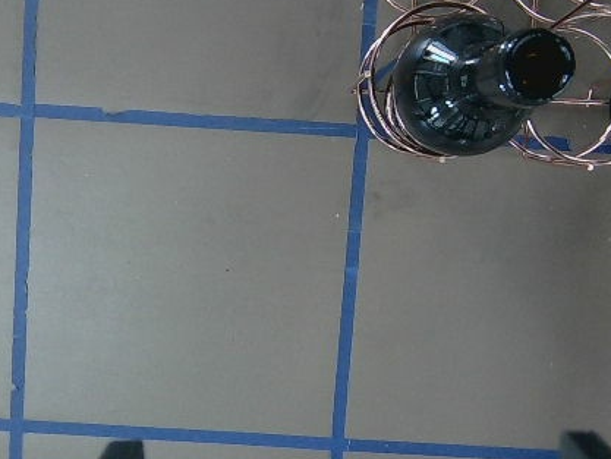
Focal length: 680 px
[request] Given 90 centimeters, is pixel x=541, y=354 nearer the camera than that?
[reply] Yes
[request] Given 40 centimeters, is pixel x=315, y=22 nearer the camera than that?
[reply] No
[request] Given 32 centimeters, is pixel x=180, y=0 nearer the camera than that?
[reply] No
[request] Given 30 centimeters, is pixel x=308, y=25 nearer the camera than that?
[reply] No
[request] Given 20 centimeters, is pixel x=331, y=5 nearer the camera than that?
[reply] No
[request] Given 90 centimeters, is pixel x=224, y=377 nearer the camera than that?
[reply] Yes
